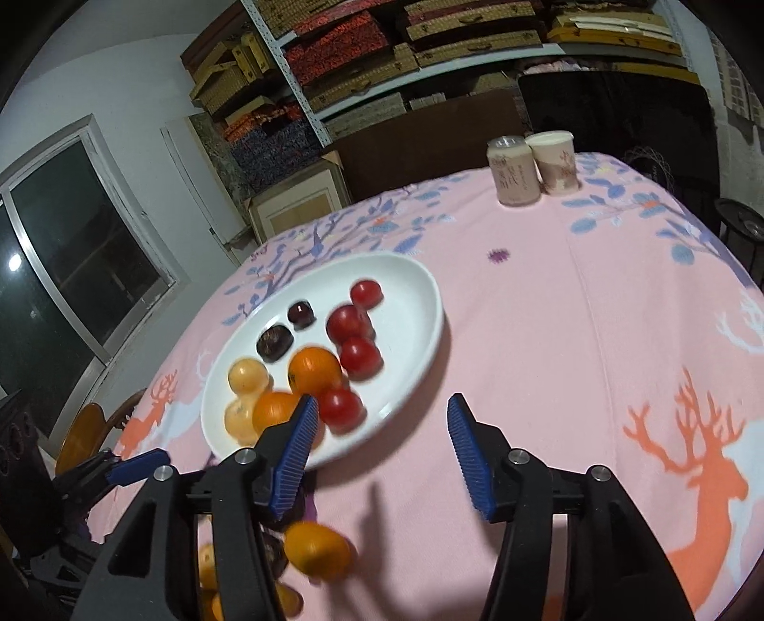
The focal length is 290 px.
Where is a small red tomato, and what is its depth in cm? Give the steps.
Location: (367, 292)
Edges: (351, 299), (381, 289)
Apparent size = √((381 − 351)² + (299 − 289)²) = 32 px
Physical size ≈ 3.2 cm
Distance from the camera = focal length × physical size ÷ apparent size = 290 × 3.2 ÷ 32 = 29.0 cm
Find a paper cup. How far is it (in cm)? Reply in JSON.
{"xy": [553, 147], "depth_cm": 28.5}
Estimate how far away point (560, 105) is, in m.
0.708
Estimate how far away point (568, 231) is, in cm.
27.0
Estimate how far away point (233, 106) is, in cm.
118.8
